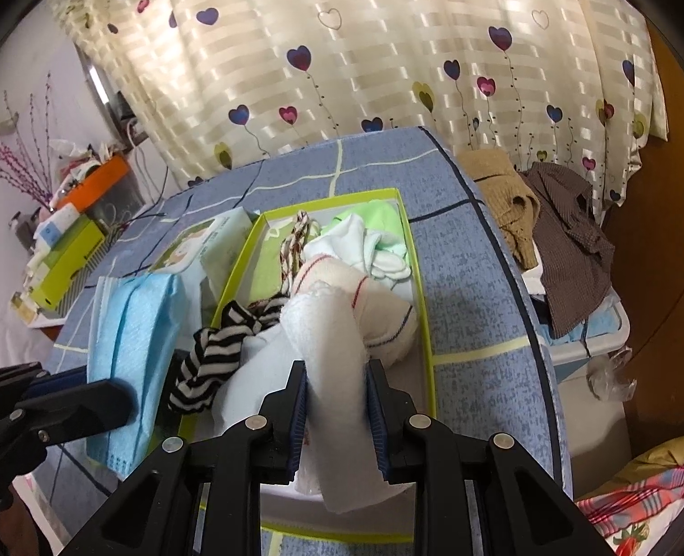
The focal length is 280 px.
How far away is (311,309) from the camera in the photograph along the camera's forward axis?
0.371 feet

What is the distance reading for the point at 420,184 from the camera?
0.31 meters

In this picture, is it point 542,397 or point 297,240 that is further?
point 297,240

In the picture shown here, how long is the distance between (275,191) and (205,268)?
0.24 meters

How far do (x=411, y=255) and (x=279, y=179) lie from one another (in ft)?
1.08

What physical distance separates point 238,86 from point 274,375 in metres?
0.61

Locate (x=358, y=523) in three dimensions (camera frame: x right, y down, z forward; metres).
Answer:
(0.010, 0.131, 0.106)

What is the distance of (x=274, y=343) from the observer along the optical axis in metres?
0.13

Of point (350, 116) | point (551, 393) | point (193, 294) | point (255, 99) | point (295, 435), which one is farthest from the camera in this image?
point (350, 116)

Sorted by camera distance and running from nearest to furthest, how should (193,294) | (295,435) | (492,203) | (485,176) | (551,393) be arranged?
(295,435) < (551,393) < (193,294) < (492,203) < (485,176)

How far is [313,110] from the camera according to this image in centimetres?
56.1

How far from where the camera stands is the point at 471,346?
16.6 cm

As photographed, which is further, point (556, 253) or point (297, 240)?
point (556, 253)

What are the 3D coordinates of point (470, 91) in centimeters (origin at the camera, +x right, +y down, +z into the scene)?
(28.5, -41.8, 46.3)

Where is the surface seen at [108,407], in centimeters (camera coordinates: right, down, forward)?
(-8.2, 4.4, 6.3)

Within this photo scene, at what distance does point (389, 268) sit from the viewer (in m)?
0.19

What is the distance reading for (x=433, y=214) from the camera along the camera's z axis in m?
0.27

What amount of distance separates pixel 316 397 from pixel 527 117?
0.77m

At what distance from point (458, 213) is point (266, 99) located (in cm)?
50.1

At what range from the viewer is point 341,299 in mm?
121

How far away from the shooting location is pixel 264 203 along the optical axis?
395 mm

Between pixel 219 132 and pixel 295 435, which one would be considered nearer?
pixel 295 435

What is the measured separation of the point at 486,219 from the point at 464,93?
1.424 ft
